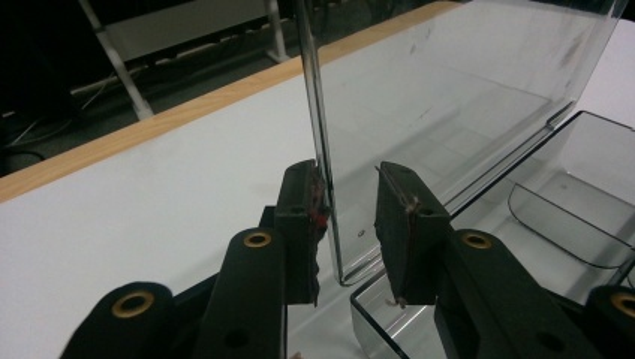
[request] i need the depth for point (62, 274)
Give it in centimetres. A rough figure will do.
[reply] roughly 20 centimetres
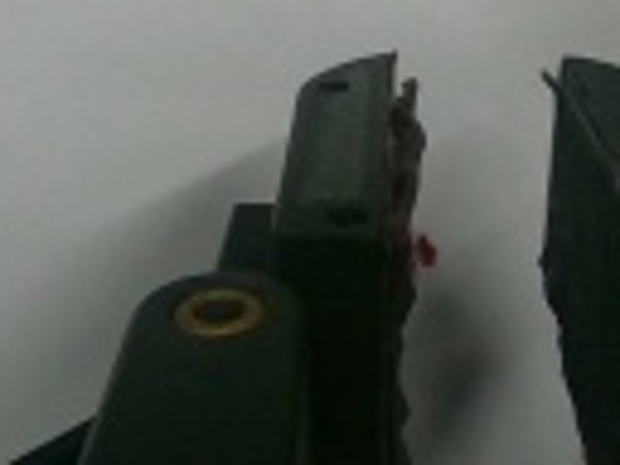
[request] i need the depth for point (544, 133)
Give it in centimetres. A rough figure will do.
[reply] roughly 13 centimetres
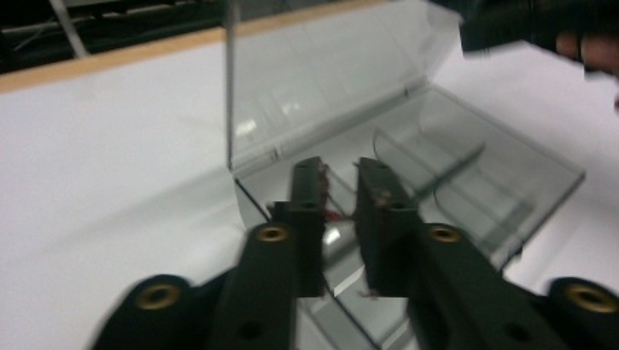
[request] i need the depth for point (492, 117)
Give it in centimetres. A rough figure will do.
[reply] roughly 31 centimetres
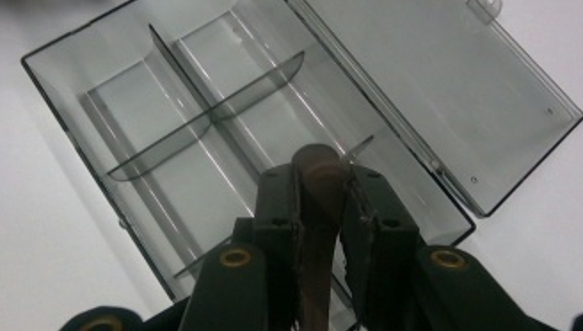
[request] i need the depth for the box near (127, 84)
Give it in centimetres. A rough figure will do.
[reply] roughly 22 centimetres
